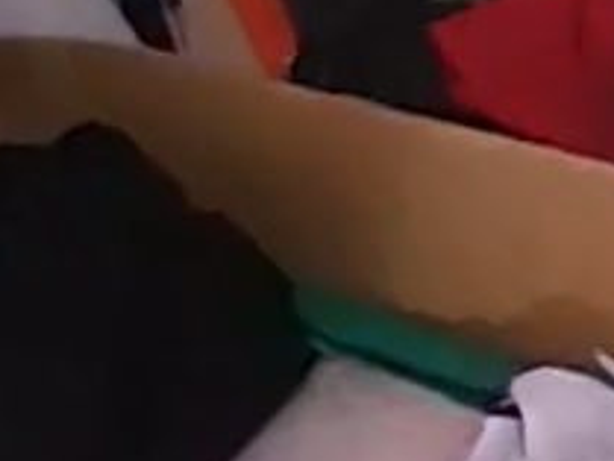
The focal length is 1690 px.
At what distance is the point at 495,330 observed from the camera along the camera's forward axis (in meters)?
1.13

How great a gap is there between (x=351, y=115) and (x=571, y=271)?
0.563 ft

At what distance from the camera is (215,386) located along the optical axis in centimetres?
99.2

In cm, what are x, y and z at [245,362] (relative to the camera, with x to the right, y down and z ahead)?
(-3.6, 7.8, 99.9)

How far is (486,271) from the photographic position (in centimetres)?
110.7

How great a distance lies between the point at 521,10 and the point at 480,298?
0.863 feet

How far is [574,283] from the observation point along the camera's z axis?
1.08 meters

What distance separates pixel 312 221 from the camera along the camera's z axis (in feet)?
3.79

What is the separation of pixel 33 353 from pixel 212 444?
11.8 centimetres

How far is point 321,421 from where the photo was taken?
3.315 ft

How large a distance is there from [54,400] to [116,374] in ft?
0.13

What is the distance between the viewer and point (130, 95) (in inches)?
45.60

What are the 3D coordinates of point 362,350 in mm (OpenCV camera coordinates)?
(38, 81, 1136)

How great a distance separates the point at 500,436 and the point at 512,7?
420 mm

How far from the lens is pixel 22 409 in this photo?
99.0 cm

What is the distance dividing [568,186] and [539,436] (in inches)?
6.22

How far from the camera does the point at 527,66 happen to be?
126.2 cm

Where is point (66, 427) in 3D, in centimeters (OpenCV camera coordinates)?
(-14.0, 11.5, 99.3)
